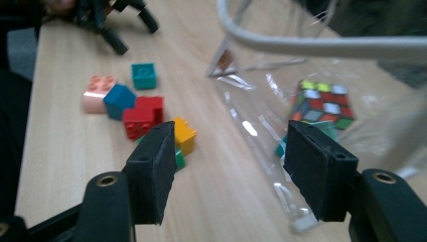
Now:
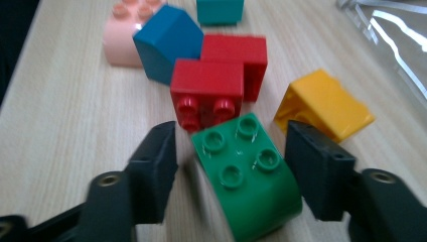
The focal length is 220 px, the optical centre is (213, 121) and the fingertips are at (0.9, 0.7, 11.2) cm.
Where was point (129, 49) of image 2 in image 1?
[98, 105]
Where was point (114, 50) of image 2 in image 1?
[90, 106]
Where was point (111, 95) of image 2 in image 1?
[89, 127]
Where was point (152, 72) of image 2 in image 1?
[113, 115]
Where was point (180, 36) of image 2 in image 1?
[125, 98]
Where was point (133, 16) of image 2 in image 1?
[99, 88]
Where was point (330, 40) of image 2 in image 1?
[202, 93]
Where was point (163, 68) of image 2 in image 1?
[118, 113]
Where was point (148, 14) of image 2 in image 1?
[107, 87]
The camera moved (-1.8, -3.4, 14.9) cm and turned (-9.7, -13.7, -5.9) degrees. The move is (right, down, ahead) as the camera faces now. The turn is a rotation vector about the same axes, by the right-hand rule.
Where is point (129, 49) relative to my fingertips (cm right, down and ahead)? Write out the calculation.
In image 1: (98, 105)
Lens distortion: small
With the camera's turn undone = (98, 105) rotated by (9.7, 13.7, 5.9) degrees = (160, 61)
Parallax in x = 160 - 129 = 31 px
Pixels from centre = 160 - 213 = -53 px
Depth = (focal length × move right - pixels from centre × move ahead) / parallax = (220 × (-1.8) - (-53) × 14.9) / 31 = (-396 - (-789.7)) / 31 = 393.7 / 31 = 12.7 cm
Right of the camera = (x - centre x) × depth / focal length = (129 - 213) × 12.7 / 220 = -4.8 cm
Down from the camera = (y - centre y) × depth / focal length = (49 - 121) × 12.7 / 220 = -4.2 cm
From the fingertips = (right, down, depth) - fingertips = (-4.8, -4.2, 12.7) - (0.9, 0.7, 11.2) = (-5.7, -4.9, 1.5) cm
Would the fingertips close on that exact spot? no
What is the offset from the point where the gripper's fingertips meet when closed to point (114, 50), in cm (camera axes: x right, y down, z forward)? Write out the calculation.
In image 1: (90, 106)
Lens distortion: small
With the camera's turn undone = (90, 106) rotated by (9.7, 13.7, 5.9) degrees = (153, 62)
Parallax in x = 153 - 114 = 39 px
Pixels from centre = 153 - 213 = -60 px
Depth = (focal length × move right - pixels from centre × move ahead) / parallax = (220 × (-1.8) - (-60) × 14.9) / 39 = (-396 - (-894)) / 39 = 498 / 39 = 12.8 cm
Right of the camera = (x - centre x) × depth / focal length = (114 - 213) × 12.8 / 220 = -5.8 cm
Down from the camera = (y - centre y) × depth / focal length = (50 - 121) × 12.8 / 220 = -4.1 cm
From the fingertips = (right, down, depth) - fingertips = (-5.8, -4.1, 12.8) - (0.9, 0.7, 11.2) = (-6.7, -4.8, 1.6) cm
Would the fingertips close on that exact spot? no
